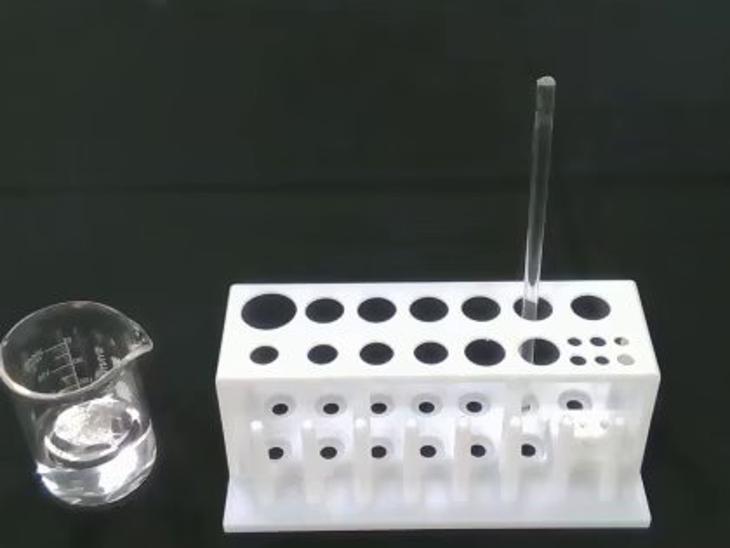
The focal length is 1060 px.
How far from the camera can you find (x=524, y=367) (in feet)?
1.787

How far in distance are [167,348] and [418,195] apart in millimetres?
224

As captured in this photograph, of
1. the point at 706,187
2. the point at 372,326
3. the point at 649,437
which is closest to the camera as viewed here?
the point at 372,326

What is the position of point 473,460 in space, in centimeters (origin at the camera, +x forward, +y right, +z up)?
(60.8, 6.2, -10.6)

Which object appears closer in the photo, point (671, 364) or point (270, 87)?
point (671, 364)

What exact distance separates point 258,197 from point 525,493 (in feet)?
1.053

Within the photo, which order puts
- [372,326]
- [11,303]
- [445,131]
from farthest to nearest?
1. [445,131]
2. [11,303]
3. [372,326]

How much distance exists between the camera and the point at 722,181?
79.6 cm

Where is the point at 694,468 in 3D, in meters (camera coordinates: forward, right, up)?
(0.606, 0.187, -0.110)

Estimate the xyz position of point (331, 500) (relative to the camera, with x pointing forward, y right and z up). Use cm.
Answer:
(58.9, -1.8, -12.4)

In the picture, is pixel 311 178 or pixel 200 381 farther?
pixel 311 178

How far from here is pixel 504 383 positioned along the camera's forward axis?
0.547m

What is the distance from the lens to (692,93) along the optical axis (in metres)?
0.886

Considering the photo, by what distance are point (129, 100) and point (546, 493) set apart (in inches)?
19.89

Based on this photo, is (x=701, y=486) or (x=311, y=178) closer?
(x=701, y=486)

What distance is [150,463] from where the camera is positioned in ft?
2.000

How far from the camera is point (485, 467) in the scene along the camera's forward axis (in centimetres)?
60.3

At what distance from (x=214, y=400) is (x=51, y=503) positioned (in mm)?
108

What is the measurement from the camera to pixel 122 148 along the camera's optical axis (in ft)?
2.776

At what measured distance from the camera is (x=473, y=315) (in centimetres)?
60.3

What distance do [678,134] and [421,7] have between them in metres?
0.292

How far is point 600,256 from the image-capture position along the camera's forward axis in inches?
29.06

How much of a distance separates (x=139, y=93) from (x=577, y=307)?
0.474 meters
